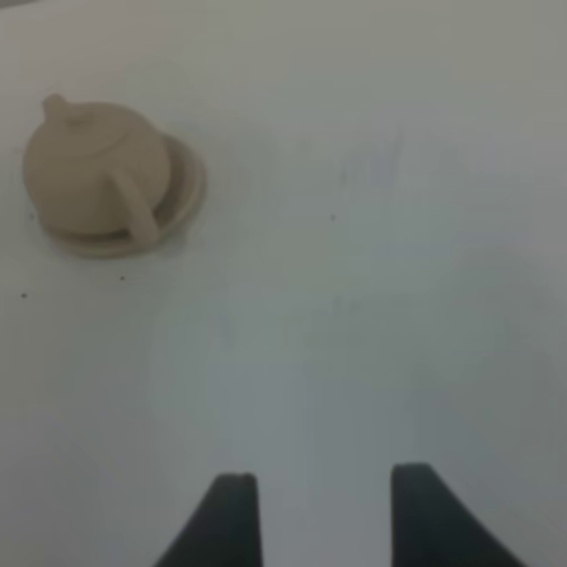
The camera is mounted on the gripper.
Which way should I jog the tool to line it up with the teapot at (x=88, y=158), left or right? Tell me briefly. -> Relative to the gripper, the teapot at (x=88, y=158) is on the left.
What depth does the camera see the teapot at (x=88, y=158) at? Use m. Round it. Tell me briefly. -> The distance from the camera to the teapot at (x=88, y=158) is 0.45 metres.
